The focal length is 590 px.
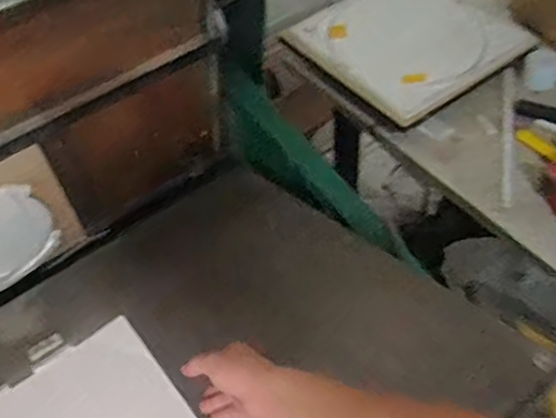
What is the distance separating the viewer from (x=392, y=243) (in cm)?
90.4

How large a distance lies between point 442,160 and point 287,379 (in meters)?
0.632

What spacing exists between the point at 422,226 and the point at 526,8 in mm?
700

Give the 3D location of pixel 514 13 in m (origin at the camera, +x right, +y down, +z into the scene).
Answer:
(0.498, -0.410, 1.270)

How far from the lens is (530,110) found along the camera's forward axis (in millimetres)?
1100

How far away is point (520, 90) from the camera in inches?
45.06

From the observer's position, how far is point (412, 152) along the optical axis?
3.427 feet

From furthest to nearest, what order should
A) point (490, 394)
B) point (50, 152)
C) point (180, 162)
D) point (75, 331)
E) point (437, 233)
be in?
1. point (437, 233)
2. point (180, 162)
3. point (50, 152)
4. point (75, 331)
5. point (490, 394)

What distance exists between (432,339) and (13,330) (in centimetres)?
64.1

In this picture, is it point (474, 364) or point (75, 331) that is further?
point (75, 331)

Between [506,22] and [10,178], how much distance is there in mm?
969

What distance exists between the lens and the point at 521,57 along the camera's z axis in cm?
117.2

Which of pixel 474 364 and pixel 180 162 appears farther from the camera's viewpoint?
pixel 180 162

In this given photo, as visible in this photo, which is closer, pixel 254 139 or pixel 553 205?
pixel 553 205

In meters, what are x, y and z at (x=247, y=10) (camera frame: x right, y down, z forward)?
(-0.049, -0.311, 0.949)

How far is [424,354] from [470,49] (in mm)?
709

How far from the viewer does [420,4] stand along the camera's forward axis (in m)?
1.208

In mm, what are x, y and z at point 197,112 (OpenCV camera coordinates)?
(-143, -170, 1055)

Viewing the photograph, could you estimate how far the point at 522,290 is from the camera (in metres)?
1.585

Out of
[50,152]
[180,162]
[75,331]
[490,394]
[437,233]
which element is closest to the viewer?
[490,394]

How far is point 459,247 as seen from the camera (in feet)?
5.533

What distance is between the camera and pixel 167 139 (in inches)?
42.17

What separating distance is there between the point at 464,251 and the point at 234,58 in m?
0.991
